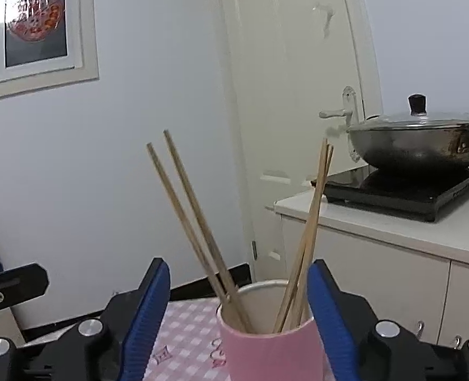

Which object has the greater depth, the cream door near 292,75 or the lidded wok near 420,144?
The cream door.

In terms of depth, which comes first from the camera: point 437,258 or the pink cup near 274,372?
The pink cup near 274,372.

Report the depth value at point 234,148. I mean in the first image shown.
1752 mm.

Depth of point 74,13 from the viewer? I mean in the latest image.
1375 mm.

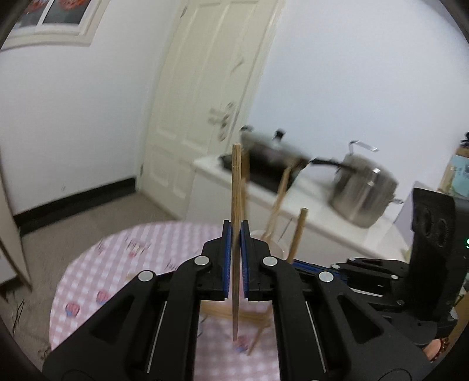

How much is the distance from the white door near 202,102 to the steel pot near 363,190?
1060 mm.

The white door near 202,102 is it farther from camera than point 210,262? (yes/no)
Yes.

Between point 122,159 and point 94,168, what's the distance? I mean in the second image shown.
296 mm.

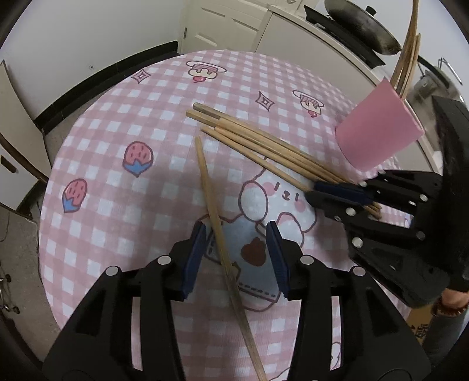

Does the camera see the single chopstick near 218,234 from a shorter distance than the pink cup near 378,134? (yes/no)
Yes.

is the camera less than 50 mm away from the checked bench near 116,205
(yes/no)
No.

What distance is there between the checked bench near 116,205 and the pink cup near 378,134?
259 mm.

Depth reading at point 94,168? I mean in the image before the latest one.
1159 mm.

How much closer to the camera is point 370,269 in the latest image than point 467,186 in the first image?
405 mm.

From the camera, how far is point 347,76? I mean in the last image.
344 mm.

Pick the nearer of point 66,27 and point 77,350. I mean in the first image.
Point 77,350.

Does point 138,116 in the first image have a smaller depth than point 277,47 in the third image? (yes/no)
No.

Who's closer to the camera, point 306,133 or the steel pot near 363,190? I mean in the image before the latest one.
The steel pot near 363,190.

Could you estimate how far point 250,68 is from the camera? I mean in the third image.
225 mm.

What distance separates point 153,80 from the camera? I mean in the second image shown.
1252 mm.

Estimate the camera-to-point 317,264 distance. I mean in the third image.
74 mm.

